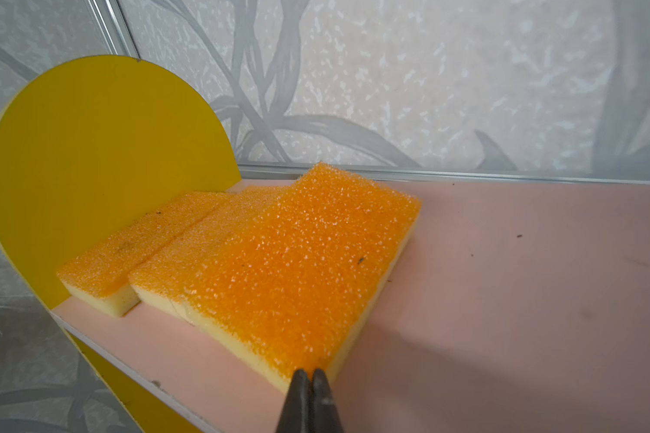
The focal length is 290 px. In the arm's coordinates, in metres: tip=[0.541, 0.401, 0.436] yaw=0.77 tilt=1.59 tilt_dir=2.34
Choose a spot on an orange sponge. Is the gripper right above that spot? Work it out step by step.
Orange sponge: at (158, 280)
Where the gripper would land: (312, 418)
Error right in the image ≈ -0.083 m
Error up in the image ≈ 0.071 m
Image right, in the arm's axes = (cos(yaw), sin(yaw)) = (cos(0.77), sin(0.77)) = (0.718, 0.696)
Image up, in the arm's axes = (-sin(yaw), cos(yaw)) = (-0.696, 0.718)
Move = error right · image right + error up · image up = -0.083 · (0.718, 0.696) + 0.071 · (-0.696, 0.718) = (-0.109, -0.007) m
Goal = tip + move = (0.541, 0.401) + (-0.109, -0.007) = (0.432, 0.394) m
Distance to move = √((-0.109)² + (-0.007)²) = 0.109 m
Lined up (within 0.02 m)? 0.109 ≥ 0.02, so no
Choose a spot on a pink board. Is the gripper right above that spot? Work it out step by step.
Pink board: at (542, 352)
Where the gripper would land: (312, 418)
Error right in the image ≈ 0.083 m
Error up in the image ≈ 0.009 m
Image right, in the arm's axes = (cos(yaw), sin(yaw)) = (cos(0.77), sin(0.77)) = (0.718, 0.696)
Image up, in the arm's axes = (-sin(yaw), cos(yaw)) = (-0.696, 0.718)
Move = error right · image right + error up · image up = 0.083 · (0.718, 0.696) + 0.009 · (-0.696, 0.718) = (0.053, 0.064) m
Goal = tip + move = (0.541, 0.401) + (0.053, 0.064) = (0.594, 0.465) m
Distance to move = √(0.053² + 0.064²) = 0.083 m
Lined up (within 0.02 m)? 0.083 ≥ 0.02, so no
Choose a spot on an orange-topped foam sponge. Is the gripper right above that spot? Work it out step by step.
Orange-topped foam sponge: at (285, 291)
Where the gripper would land: (312, 418)
Error right in the image ≈ -0.006 m
Error up in the image ≈ 0.036 m
Image right, in the arm's axes = (cos(yaw), sin(yaw)) = (cos(0.77), sin(0.77)) = (0.718, 0.696)
Image up, in the arm's axes = (-sin(yaw), cos(yaw)) = (-0.696, 0.718)
Move = error right · image right + error up · image up = -0.006 · (0.718, 0.696) + 0.036 · (-0.696, 0.718) = (-0.029, 0.022) m
Goal = tip + move = (0.541, 0.401) + (-0.029, 0.022) = (0.512, 0.423) m
Distance to move = √((-0.029)² + 0.022²) = 0.036 m
Lined up (within 0.02 m)? 0.036 ≥ 0.02, so no
